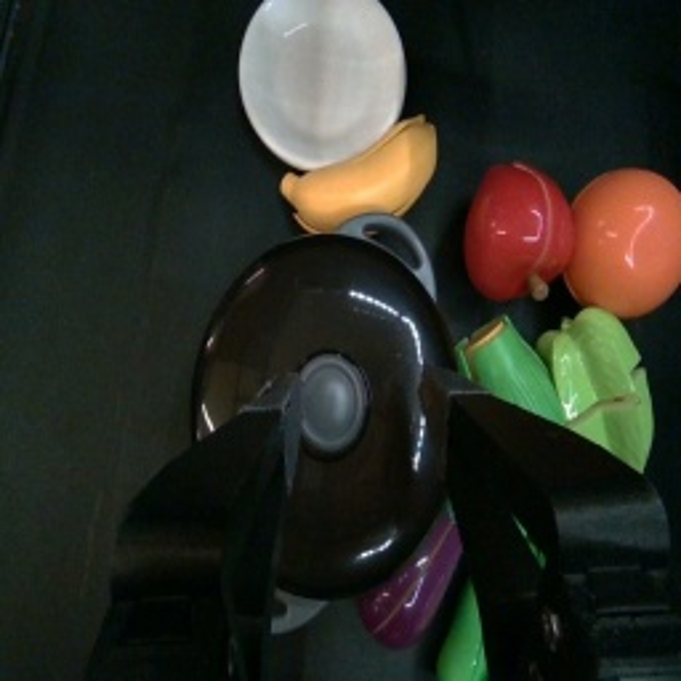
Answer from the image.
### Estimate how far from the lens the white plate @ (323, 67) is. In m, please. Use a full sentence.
From where the picture was taken, the white plate @ (323, 67) is about 0.253 m away.

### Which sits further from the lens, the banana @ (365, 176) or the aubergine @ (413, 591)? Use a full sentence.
In this photo, of the aubergine @ (413, 591) and the banana @ (365, 176), the more distant one is the banana.

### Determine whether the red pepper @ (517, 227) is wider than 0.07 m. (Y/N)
N.

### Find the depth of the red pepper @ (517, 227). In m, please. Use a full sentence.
The image puts the red pepper @ (517, 227) at a depth of 0.204 m.

